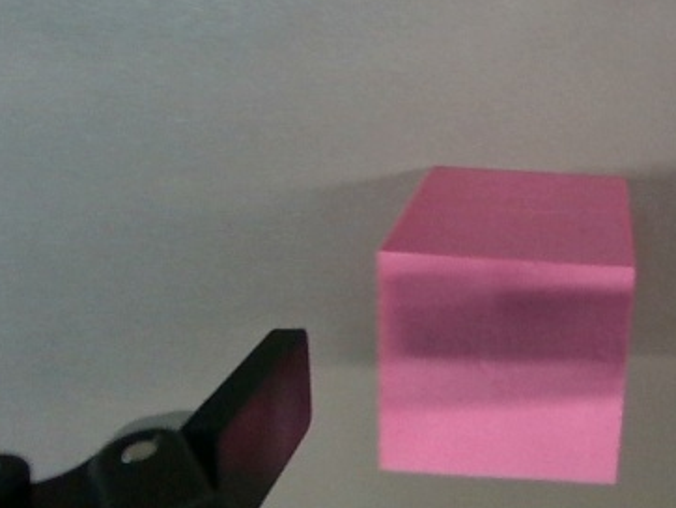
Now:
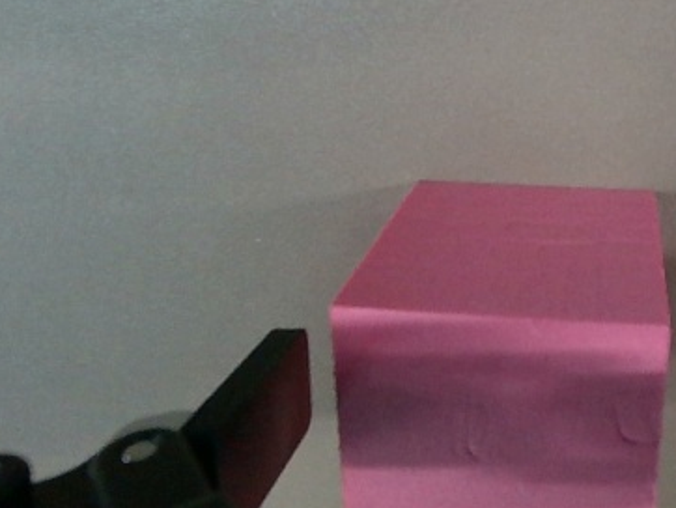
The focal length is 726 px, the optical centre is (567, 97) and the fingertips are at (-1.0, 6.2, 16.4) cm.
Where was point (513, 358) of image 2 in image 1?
[516, 292]
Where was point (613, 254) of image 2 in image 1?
[593, 221]
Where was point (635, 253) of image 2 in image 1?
[610, 220]
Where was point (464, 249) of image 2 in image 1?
[476, 215]
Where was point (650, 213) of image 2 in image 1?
[622, 193]
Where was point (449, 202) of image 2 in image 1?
[460, 182]
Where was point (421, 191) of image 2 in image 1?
[437, 173]
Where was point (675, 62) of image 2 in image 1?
[643, 73]
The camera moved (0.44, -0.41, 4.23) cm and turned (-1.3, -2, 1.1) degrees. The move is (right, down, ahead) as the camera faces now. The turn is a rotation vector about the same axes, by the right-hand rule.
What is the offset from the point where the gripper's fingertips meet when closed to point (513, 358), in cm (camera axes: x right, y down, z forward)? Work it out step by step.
Match in image 1: (516, 292)
Lens distortion: small
With the camera's turn undone = (516, 292) rotated by (1.3, 2, -1.1) degrees = (545, 275)
Shift in y = 275 - 358 = -83 px
Pixels from centre = 275 - 97 = 178 px
Depth = (focal length * move down - pixels from centre * move ahead) / shift = (726 * (-0.41) - 178 * 4.23) / (-83) = (-297.66 - 752.94) / (-83) = -1050.6 / (-83) = 12.7 cm
Right of the camera = (x - centre x) * depth / focal length = (513 - 567) * 12.7 / 726 = -0.9 cm
Down from the camera = (y - centre y) * depth / focal length = (358 - 97) * 12.7 / 726 = 4.6 cm
From the fingertips = (right, down, depth) - fingertips = (-0.9, 4.6, 12.7) - (-1.0, 6.2, 16.4) = (0.1, -1.6, -3.7) cm
Is that point where the fingertips would close? no
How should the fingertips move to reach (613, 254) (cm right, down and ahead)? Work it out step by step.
Match in image 1: (593, 221)
Lens distortion: small
With the camera's turn undone = (593, 221) rotated by (1.3, 2, -1.1) degrees = (620, 204)
Shift in y = 204 - 254 = -50 px
Pixels from centre = 204 - 97 = 107 px
Depth = (focal length * move down - pixels from centre * move ahead) / shift = (726 * (-0.41) - 107 * 4.23) / (-50) = (-297.66 - 452.61) / (-50) = -750.27 / (-50) = 15.0 cm
Right of the camera = (x - centre x) * depth / focal length = (613 - 567) * 15.0 / 726 = 1.0 cm
Down from the camera = (y - centre y) * depth / focal length = (254 - 97) * 15.0 / 726 = 3.2 cm
From the fingertips = (right, down, depth) - fingertips = (1.0, 3.2, 15.0) - (-1.0, 6.2, 16.4) = (2.0, -3.0, -1.4) cm
Is that point where the fingertips would close? no
